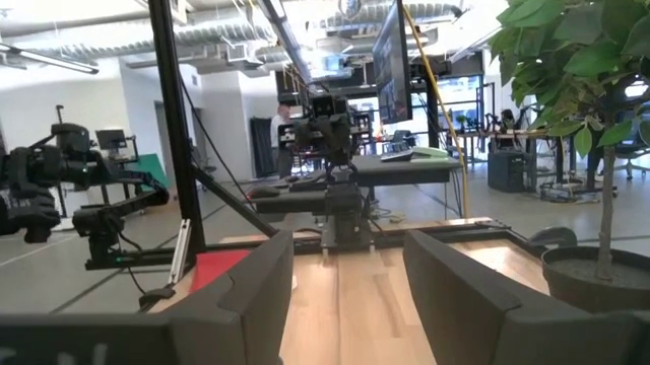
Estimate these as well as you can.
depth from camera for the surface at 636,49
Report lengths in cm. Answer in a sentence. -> The surface at 636,49 is at a depth of 24.1 cm.
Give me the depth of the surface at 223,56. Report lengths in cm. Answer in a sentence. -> Looking through the camera, the surface at 223,56 is about 530.7 cm away.
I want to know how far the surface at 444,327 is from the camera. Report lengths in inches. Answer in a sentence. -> The range from the camera to the surface at 444,327 is 3.1 in.
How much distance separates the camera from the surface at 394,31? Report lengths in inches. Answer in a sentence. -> Seen from the camera, the surface at 394,31 lies at a depth of 42.3 in.
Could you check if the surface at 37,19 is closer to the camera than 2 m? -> no
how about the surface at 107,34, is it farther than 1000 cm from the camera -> no
